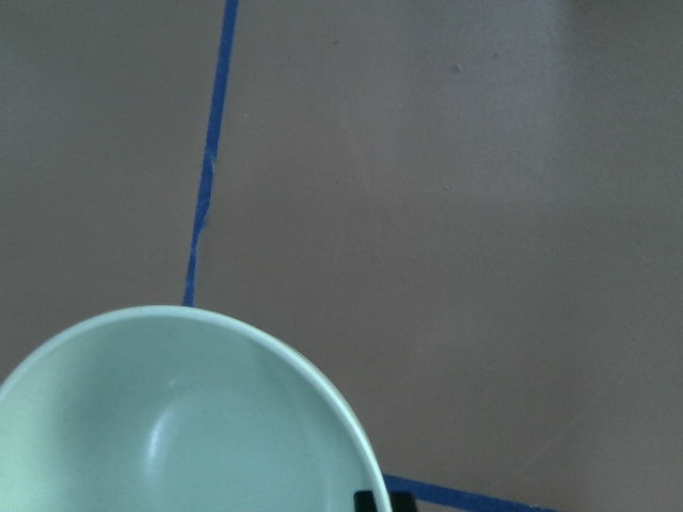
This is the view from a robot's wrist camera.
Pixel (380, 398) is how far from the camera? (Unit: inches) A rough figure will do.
11 inches
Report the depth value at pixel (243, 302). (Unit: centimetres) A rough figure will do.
31 centimetres
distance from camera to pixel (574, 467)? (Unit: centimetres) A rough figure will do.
25 centimetres
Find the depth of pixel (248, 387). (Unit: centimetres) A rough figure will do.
19 centimetres
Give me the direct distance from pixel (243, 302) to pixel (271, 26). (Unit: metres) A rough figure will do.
0.18 metres
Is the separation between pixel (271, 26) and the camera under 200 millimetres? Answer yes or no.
no
